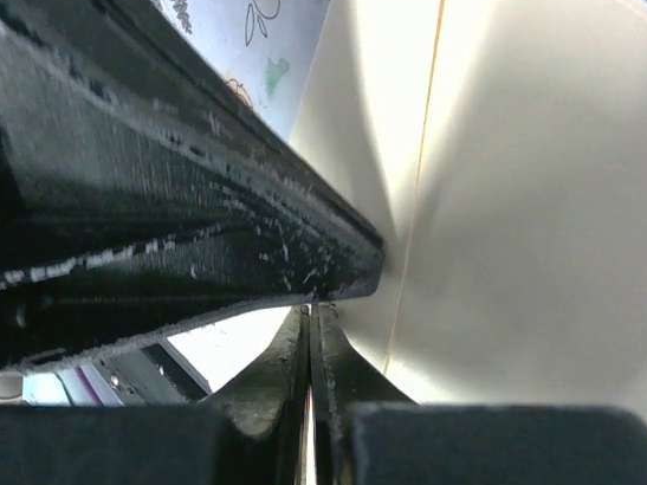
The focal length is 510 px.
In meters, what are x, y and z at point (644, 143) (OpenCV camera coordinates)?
(0.045, -0.014, 0.073)

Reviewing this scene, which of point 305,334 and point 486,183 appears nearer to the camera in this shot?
point 486,183

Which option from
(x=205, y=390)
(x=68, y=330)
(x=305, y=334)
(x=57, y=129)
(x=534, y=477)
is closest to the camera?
(x=534, y=477)

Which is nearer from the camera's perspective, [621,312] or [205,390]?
[621,312]

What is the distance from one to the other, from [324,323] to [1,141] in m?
0.076

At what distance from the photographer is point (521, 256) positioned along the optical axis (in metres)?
0.094

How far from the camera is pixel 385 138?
10.6cm

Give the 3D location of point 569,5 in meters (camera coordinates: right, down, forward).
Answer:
(0.034, -0.033, 0.072)

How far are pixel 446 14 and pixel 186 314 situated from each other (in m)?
0.074

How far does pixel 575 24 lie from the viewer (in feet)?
0.238

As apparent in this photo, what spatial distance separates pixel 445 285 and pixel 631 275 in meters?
0.037

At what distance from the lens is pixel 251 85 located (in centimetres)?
13.0

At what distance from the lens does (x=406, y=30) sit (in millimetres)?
92

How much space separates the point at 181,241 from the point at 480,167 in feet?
0.183

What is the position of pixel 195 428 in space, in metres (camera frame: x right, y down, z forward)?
(-0.008, 0.012, 0.032)

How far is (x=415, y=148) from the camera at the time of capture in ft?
0.333

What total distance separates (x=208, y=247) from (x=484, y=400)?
7.1 cm

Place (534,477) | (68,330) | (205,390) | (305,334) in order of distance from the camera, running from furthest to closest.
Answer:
1. (205,390)
2. (305,334)
3. (68,330)
4. (534,477)

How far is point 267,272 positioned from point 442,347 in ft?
0.149

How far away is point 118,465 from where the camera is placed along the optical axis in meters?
0.031

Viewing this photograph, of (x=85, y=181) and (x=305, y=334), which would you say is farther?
(x=305, y=334)

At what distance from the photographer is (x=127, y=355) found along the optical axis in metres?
0.350

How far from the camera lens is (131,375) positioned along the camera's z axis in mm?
361
